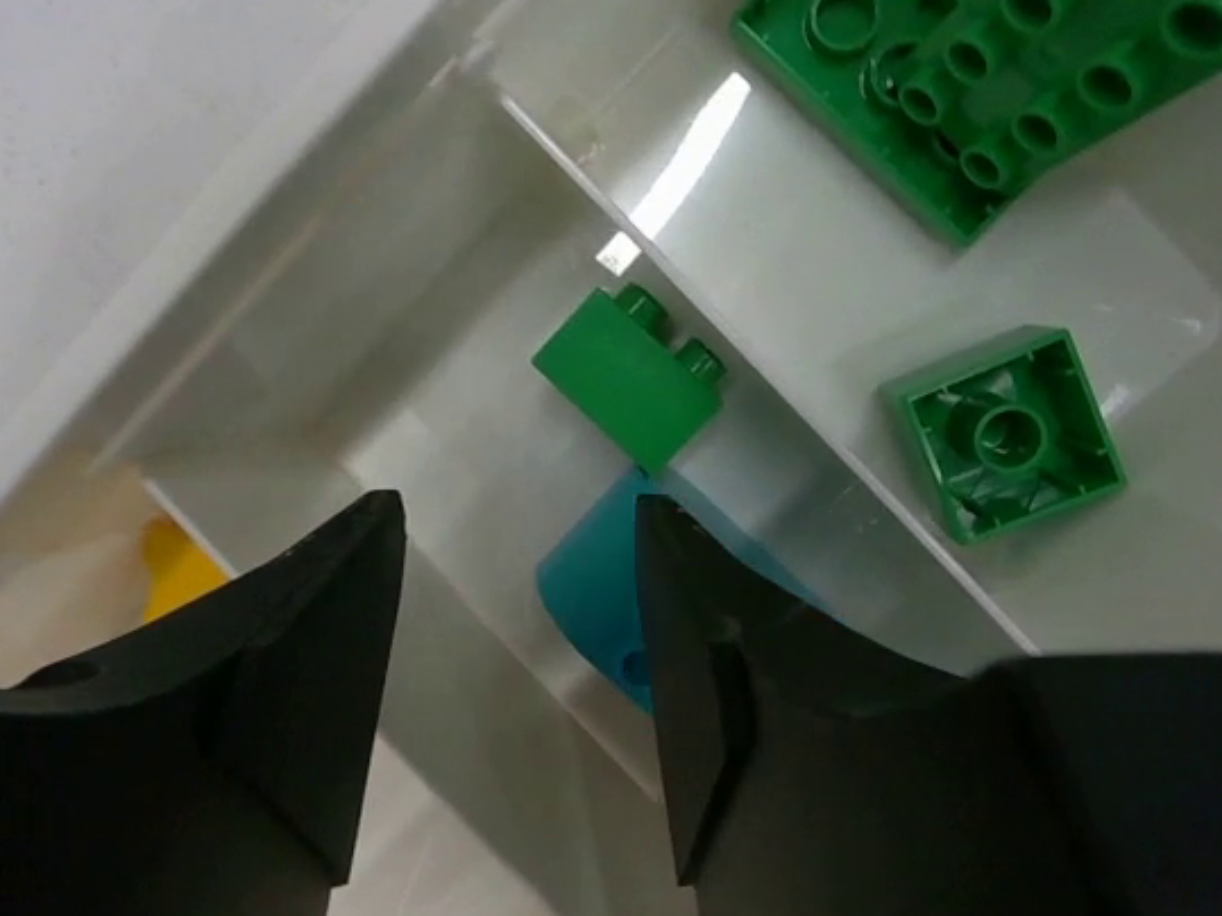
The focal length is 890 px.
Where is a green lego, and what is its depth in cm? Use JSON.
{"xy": [1000, 420], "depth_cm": 17.1}
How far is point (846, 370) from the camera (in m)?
0.19
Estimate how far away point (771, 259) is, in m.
0.19
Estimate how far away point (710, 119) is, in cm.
18.8
